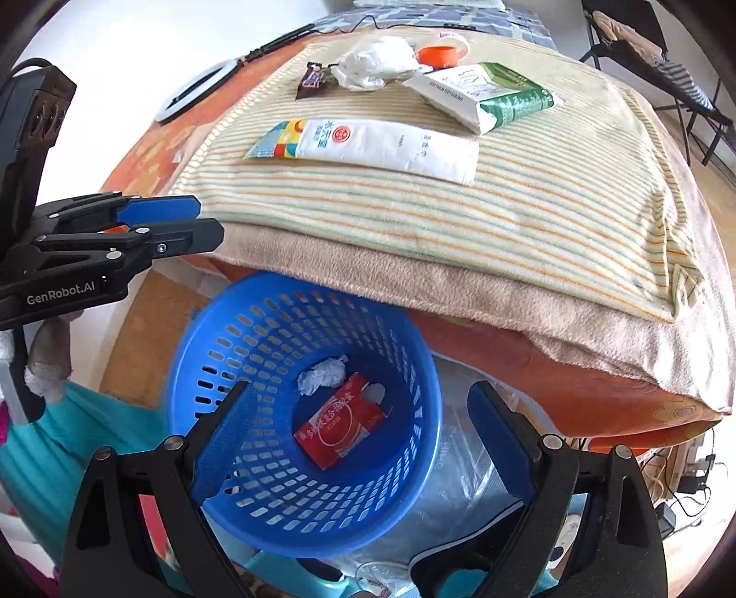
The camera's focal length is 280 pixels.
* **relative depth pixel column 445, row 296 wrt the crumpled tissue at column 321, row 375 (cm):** -28.5
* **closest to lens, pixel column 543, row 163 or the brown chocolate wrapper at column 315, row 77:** pixel column 543, row 163
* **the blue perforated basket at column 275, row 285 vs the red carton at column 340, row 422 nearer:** blue perforated basket
